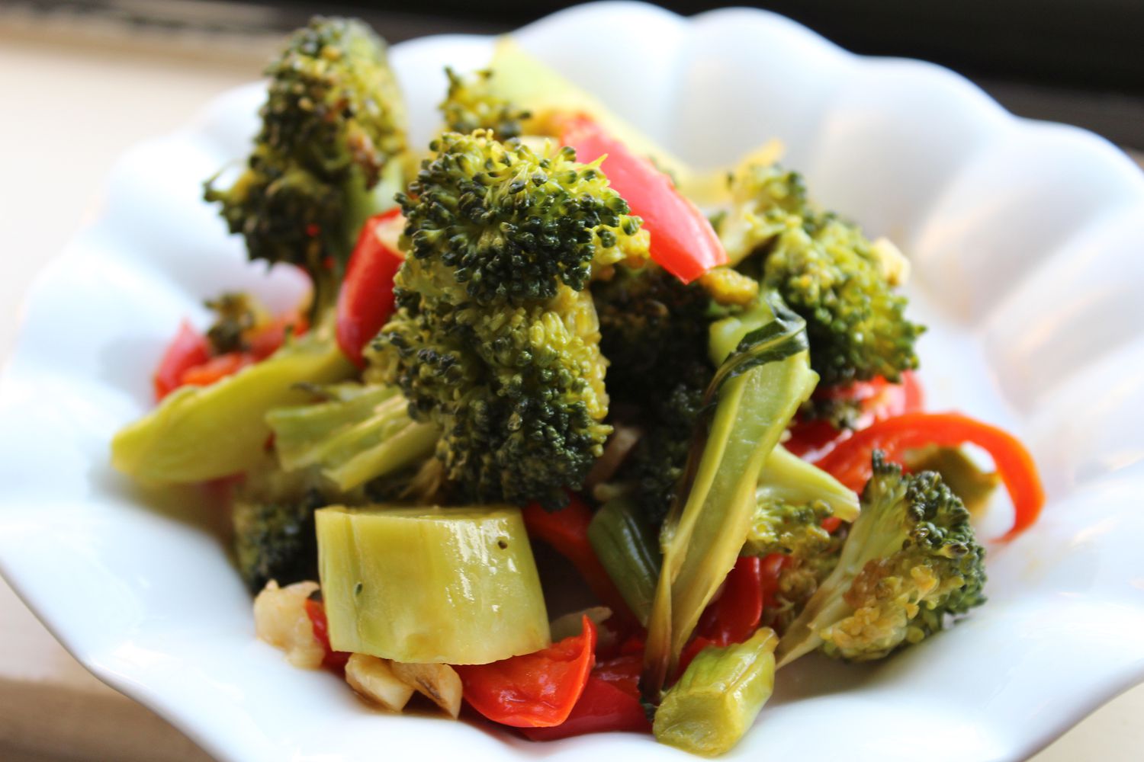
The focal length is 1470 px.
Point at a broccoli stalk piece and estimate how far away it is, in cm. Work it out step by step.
Position in the image: (727, 469)
Opposite edges: (647, 699), (782, 305)
Size in pixels = √((782 - 647)² + (699 - 305)²) = 416 px
Physical size ≈ 6.6 cm
Distance = focal length × physical size / size in pixels = 1470 × 6.6 / 416 = 23.3 cm
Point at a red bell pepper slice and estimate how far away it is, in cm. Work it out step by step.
Position in the image: (942, 435)
Opposite edges: (841, 442), (1038, 474)
Size in pixels = √((1038 - 841)² + (474 - 442)²) = 200 px
Physical size ≈ 3.5 cm
Distance = focal length × physical size / size in pixels = 1470 × 3.5 / 200 = 25.7 cm
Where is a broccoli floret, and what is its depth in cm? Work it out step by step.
Position in the image: (505, 312)
Opposite edges: (505, 144), (508, 501)
Size in pixels = √((508 - 505)² + (501 - 144)²) = 357 px
Physical size ≈ 5.5 cm
Distance = focal length × physical size / size in pixels = 1470 × 5.5 / 357 = 22.6 cm
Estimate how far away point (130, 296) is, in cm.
30.2
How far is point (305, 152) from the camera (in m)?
0.287
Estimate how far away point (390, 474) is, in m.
0.257
